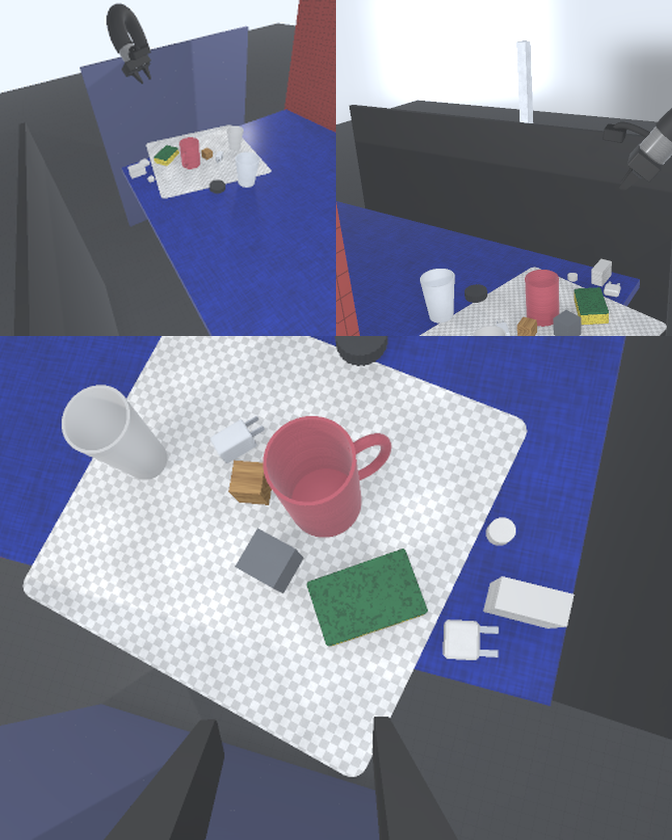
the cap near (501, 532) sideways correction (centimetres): right by 17.0
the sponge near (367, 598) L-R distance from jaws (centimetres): right by 3.8
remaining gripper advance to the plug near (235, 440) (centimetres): 38.1
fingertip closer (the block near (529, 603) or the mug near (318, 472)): block
